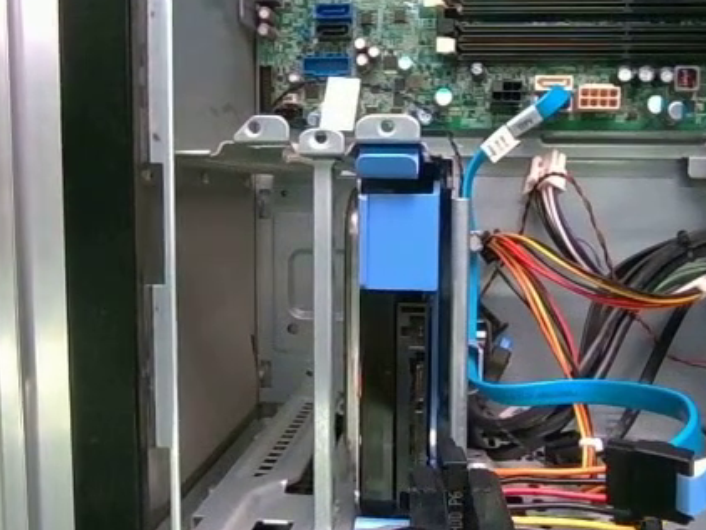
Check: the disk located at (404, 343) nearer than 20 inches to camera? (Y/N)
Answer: Y
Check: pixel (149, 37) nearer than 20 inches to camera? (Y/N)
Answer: Y
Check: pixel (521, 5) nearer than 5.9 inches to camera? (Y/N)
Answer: N
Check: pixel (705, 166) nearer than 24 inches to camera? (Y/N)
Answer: Y
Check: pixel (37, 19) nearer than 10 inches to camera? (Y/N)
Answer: N
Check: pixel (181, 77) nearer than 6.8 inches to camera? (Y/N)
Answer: N
